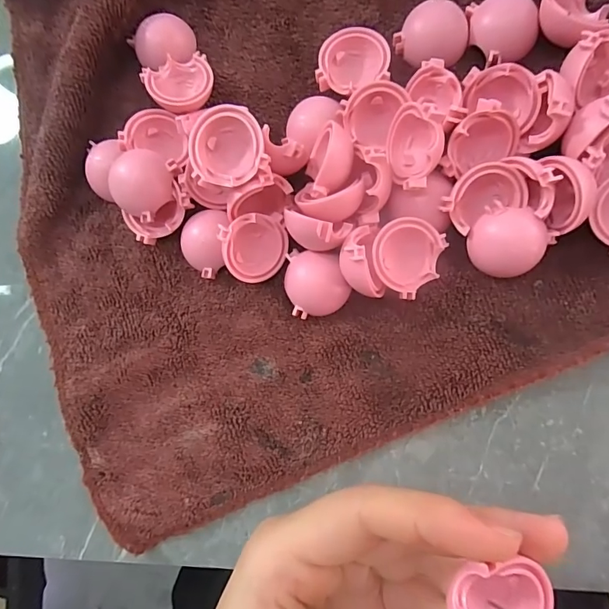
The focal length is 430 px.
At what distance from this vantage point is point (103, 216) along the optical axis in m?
0.212

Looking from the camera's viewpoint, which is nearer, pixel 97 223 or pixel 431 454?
pixel 431 454

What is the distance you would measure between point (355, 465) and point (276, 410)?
0.041 m

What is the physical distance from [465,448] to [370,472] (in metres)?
0.041

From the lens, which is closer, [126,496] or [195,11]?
[126,496]

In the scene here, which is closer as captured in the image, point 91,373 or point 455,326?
point 455,326

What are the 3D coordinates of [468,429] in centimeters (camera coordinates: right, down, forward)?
(6.9, 5.2, 18.2)

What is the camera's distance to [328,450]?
185mm

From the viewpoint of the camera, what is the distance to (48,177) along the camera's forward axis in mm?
202

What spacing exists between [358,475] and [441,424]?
0.137 ft

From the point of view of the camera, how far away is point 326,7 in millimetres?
204

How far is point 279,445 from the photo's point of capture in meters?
0.188

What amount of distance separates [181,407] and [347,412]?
0.075m

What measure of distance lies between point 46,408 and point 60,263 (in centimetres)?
7.1

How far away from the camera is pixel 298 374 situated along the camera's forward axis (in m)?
0.190

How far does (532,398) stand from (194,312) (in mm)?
151

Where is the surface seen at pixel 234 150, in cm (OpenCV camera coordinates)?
(-2.8, -6.3, 17.6)

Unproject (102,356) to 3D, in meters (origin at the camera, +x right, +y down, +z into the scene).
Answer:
(-0.095, 0.025, 0.204)

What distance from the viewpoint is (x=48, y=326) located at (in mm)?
209

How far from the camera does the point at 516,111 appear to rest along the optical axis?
178mm

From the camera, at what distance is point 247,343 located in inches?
7.67
